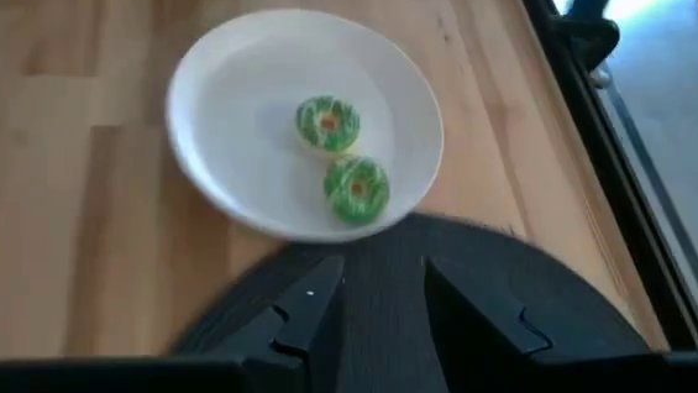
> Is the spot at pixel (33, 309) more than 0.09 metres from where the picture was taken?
Yep.
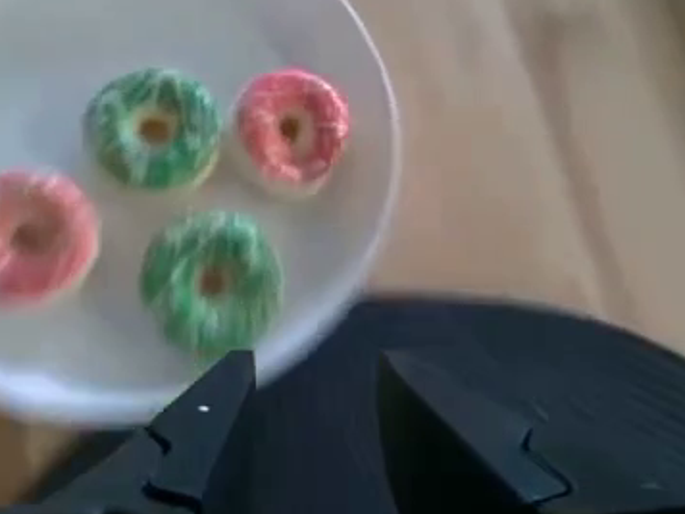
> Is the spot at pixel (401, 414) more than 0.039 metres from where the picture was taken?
Yep.
